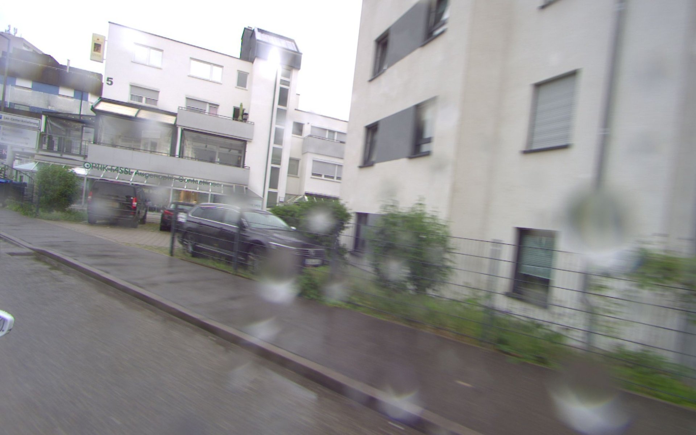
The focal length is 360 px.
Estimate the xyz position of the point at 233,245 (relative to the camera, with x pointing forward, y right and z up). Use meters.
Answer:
(7.44, -2.41, -0.37)

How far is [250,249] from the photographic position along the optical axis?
26.1 ft

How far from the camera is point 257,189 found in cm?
2874

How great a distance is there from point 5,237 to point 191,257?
5285 mm

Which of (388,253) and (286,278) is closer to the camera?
(388,253)

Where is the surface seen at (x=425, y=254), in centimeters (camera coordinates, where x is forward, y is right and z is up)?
(589, 124, -44)

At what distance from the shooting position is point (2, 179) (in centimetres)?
2151

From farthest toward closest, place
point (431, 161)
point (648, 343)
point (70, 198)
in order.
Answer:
point (70, 198)
point (431, 161)
point (648, 343)

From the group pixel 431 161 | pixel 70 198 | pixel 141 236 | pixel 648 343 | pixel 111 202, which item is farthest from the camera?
pixel 70 198

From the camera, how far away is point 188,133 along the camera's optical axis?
28.0 meters

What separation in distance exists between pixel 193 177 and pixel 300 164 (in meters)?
8.95

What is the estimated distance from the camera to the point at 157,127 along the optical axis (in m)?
27.0

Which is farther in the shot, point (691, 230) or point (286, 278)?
point (286, 278)

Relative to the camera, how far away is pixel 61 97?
43.7 meters

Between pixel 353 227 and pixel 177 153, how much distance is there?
63.9ft

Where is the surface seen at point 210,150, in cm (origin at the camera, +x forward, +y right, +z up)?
(2910, -1132, 603)

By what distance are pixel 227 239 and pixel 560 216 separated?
21.4 ft

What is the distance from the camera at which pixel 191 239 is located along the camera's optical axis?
9481mm

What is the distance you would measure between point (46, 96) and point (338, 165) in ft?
127

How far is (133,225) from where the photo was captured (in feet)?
53.8

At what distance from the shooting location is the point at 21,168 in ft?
91.9

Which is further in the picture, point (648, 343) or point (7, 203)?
point (7, 203)

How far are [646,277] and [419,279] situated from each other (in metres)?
3.08
